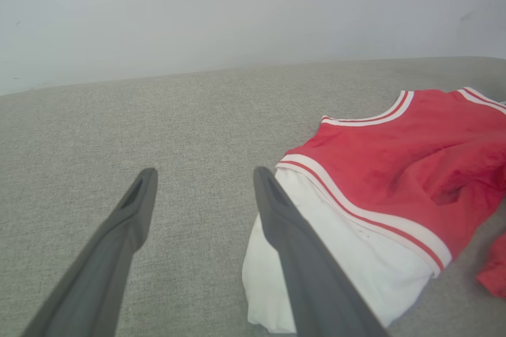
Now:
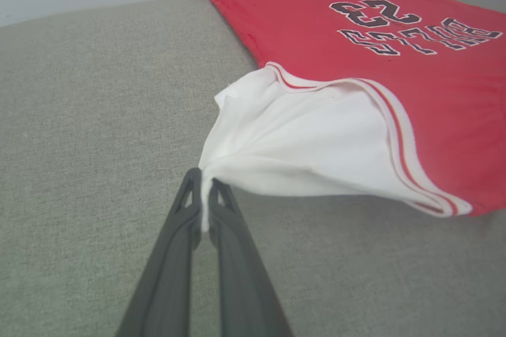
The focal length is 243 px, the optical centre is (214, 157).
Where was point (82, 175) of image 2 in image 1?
[28, 305]
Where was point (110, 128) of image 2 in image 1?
[71, 242]
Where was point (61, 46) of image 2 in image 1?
[45, 129]
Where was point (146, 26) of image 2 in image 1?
[134, 110]
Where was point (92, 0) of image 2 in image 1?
[95, 67]
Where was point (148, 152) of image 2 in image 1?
hidden
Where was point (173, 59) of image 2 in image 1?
[154, 155]
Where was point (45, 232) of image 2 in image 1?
out of view
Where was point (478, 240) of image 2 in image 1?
out of view
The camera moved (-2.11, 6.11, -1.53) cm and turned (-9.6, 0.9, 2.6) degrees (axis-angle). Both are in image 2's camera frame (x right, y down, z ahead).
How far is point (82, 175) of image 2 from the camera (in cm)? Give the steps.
Same point in image 1: (28, 305)
Lens distortion: too large to triangulate
Depth ≈ 17.7 cm
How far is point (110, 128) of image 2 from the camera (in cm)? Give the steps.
Same point in image 1: (71, 242)
Lens distortion: small
With the camera's turn undone = (71, 242) rotated by (9.6, -0.9, -2.6) degrees = (75, 205)
Parallax in y = 205 − 128 = 77 px
Pixels from centre = 205 − 157 = 48 px
Depth = (focal length × move down − pixels from centre × move ahead) / parallax = (243 × 6.11 − 48 × (-1.53)) / 77 = (1484.73 − (-73.44)) / 77 = 1558.17 / 77 = 20.2 cm
